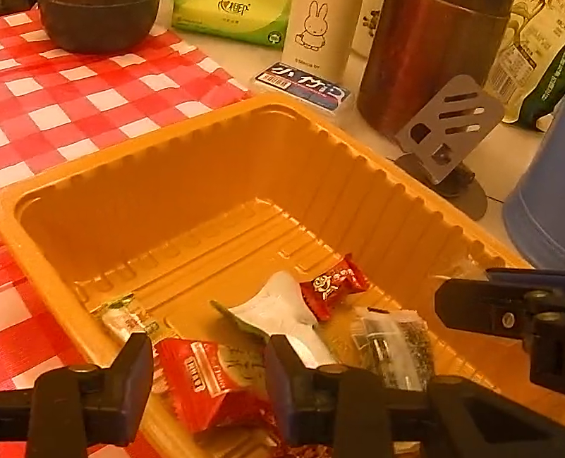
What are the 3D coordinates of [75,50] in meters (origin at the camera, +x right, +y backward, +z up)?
(-0.200, -0.468, 0.177)

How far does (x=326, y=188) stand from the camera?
339 millimetres

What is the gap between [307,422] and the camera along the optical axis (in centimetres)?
9.6

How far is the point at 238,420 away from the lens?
22.1 centimetres

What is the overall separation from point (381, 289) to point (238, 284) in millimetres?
91

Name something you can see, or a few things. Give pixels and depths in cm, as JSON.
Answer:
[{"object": "yellow plastic tray", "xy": [54, 211], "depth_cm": 24.9}, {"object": "phone stand", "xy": [443, 144], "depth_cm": 38.2}, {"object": "brown flask", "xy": [436, 19], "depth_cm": 39.8}]

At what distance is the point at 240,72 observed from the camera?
20.11 inches

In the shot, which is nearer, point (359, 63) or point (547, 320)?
point (547, 320)

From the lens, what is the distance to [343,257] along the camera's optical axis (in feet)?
1.116

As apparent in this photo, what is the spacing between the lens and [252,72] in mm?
516

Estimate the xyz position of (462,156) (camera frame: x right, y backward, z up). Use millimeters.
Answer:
(133, -369, 52)

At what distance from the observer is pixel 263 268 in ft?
1.053

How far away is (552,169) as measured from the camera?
36.3 cm

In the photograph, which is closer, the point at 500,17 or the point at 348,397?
the point at 348,397

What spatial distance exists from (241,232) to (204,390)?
0.471 feet

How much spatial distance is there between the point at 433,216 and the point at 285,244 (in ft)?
0.320

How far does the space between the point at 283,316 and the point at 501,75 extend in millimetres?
453

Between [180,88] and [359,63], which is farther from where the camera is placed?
[359,63]
